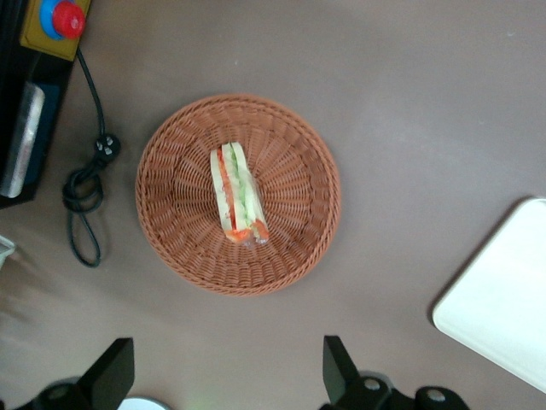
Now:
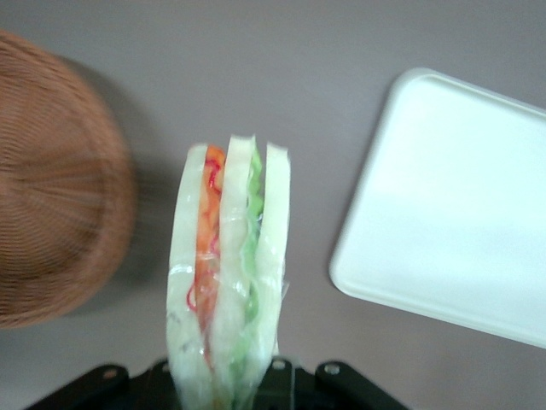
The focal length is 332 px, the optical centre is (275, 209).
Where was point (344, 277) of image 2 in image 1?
[439, 316]
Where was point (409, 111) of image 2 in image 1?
[525, 218]
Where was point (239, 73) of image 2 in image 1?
[417, 162]
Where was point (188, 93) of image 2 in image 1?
[378, 167]
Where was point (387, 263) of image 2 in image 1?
[473, 316]
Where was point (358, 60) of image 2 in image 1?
[502, 175]
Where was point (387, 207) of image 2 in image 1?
[487, 279]
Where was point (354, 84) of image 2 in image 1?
[493, 191]
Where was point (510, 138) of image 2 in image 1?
out of view
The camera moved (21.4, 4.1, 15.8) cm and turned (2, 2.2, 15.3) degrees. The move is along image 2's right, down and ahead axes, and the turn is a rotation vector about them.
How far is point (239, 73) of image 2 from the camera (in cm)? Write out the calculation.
In image 1: (417, 162)
Lens distortion: small
Without the rotation = (417, 162) rotated by (-2, -2.2, -15.3) degrees = (386, 141)
Disparity in x = 386 - 239 = 147 px
Pixels from centre = 386 - 275 = 111 px
Depth = (focal length * move right - pixels from centre * move ahead) / disparity = (332 * 21.4 - 111 * 15.8) / 147 = (7104.8 - 1753.8) / 147 = 5351 / 147 = 36.4 cm
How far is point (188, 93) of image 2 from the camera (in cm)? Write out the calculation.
In image 1: (378, 167)
Lens distortion: small
Without the rotation = (378, 167) rotated by (-2, -2.2, -15.3) degrees = (351, 155)
Disparity in x = 351 - 188 = 163 px
Pixels from centre = 351 - 275 = 76 px
Depth = (focal length * move right - pixels from centre * move ahead) / disparity = (332 * 21.4 - 76 * 15.8) / 163 = (7104.8 - 1200.8) / 163 = 5904 / 163 = 36.2 cm
